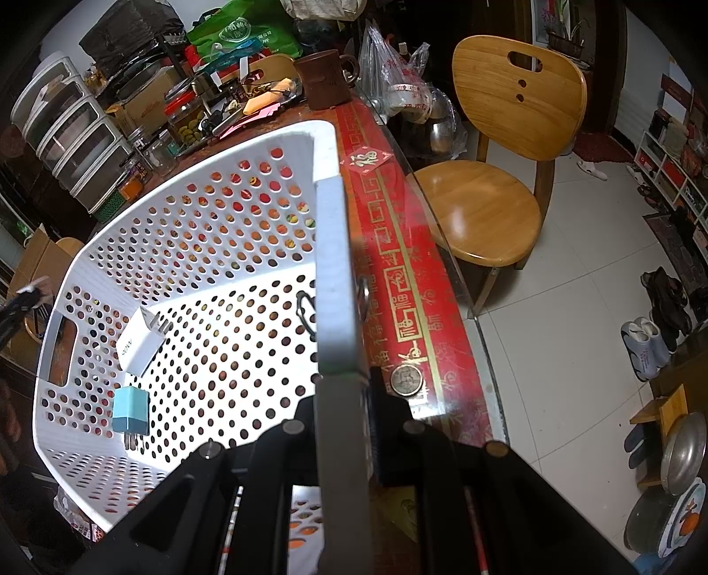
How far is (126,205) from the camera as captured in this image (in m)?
0.529

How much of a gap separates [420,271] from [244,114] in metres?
0.550

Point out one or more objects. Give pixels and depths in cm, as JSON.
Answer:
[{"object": "black clip", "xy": [305, 310], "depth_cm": 21.0}, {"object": "coin", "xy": [405, 379], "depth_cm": 17.7}, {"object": "light blue charger", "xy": [129, 409], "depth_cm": 18.0}, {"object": "white charger", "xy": [141, 343], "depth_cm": 21.4}, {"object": "wooden chair", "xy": [491, 186], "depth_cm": 70.6}]

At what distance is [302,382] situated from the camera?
0.182 metres

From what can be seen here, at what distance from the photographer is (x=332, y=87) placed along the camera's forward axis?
389 millimetres

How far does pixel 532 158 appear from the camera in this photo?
1.840ft

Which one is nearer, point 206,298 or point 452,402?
point 452,402

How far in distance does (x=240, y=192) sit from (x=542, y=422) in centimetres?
106.0

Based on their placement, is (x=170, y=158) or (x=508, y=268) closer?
(x=170, y=158)

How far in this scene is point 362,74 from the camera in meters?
0.577

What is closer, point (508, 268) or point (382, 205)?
point (382, 205)

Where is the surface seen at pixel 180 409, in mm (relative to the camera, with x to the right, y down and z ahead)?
(-149, 93, 193)

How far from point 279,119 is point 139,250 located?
42.0 centimetres

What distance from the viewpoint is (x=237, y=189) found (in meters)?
0.163

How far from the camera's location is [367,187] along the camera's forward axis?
274 millimetres

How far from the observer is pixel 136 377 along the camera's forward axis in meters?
0.225

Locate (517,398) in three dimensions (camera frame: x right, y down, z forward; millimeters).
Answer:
(594, 334, 785)

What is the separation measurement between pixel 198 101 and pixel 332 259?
0.696 meters
